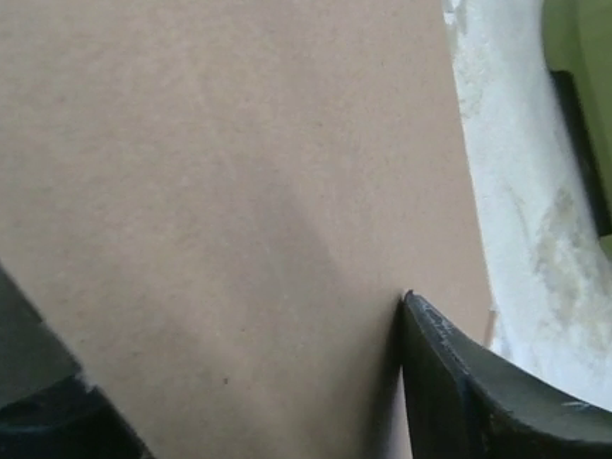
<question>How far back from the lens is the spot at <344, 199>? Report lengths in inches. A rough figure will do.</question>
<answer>That's 5 inches.</answer>
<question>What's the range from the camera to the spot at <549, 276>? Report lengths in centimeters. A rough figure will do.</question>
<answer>35 centimeters.</answer>
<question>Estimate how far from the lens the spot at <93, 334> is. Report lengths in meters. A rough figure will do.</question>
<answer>0.06 meters.</answer>
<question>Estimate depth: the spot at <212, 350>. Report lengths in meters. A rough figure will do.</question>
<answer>The depth is 0.08 meters.</answer>
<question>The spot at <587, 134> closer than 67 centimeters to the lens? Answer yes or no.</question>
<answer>yes</answer>
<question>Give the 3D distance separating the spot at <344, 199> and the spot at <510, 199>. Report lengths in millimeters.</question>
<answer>Just about 222 millimeters.</answer>
